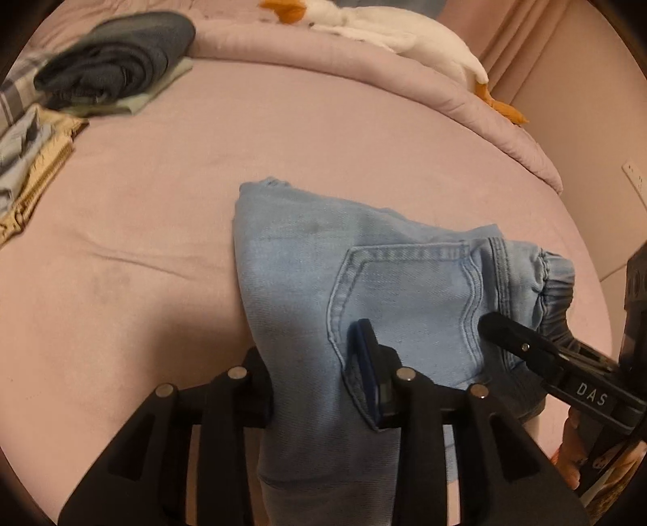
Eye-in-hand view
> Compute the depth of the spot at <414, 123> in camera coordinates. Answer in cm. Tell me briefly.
Its depth is about 33.7 cm.
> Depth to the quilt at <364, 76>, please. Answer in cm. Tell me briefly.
Depth: 35.9 cm.
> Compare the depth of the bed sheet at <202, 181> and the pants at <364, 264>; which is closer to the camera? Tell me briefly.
The pants, I think.
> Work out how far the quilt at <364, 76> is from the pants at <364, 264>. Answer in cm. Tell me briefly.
Around 41.4 cm, point to point.
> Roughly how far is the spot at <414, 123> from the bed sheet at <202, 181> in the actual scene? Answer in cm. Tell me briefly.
roughly 33.8 cm
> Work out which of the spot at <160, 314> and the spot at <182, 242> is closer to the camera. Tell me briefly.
The spot at <160, 314> is the nearer one.
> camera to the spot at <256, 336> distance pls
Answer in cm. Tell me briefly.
Maybe 10.8 cm.
